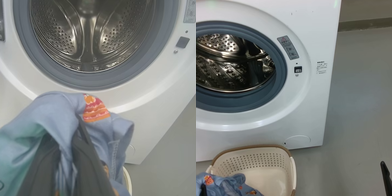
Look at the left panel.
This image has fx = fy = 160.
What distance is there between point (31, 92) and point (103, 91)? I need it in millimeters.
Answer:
The distance is about 185 mm.
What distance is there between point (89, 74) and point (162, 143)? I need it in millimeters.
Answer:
The distance is about 523 mm.
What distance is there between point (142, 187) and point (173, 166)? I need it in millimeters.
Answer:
The distance is about 183 mm.
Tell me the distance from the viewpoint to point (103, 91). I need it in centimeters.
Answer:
Approximately 43.3 cm.
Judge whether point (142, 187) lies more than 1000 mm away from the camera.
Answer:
No.
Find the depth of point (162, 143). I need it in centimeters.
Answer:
Roughly 77.2 cm.
